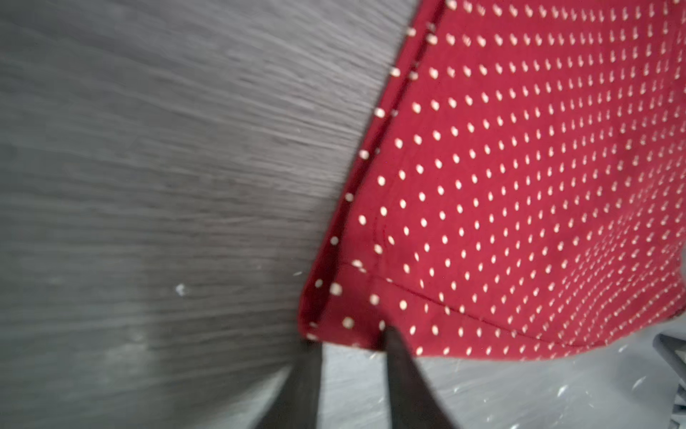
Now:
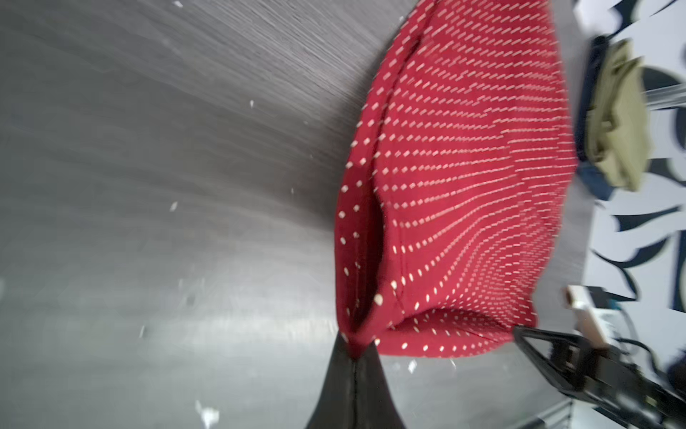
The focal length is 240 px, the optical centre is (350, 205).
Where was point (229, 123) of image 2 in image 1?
[122, 353]
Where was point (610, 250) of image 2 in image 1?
out of view
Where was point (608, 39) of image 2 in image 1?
out of view
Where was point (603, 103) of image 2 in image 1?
out of view
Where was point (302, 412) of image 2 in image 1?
out of view
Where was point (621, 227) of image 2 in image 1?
out of view
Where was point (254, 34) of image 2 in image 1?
[134, 151]
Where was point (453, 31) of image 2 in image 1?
out of view
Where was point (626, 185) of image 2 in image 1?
out of view
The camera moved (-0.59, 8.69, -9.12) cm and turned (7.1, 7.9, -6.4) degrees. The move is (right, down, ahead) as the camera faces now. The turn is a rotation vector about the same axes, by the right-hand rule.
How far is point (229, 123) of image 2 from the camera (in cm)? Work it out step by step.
Same point in image 1: (122, 353)
Lens distortion: small, but non-square pixels can throw off triangulation
Depth ~ 14.6 cm
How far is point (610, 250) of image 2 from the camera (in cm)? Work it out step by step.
Same point in image 1: out of view, so can't triangulate
Depth ~ 61.3 cm
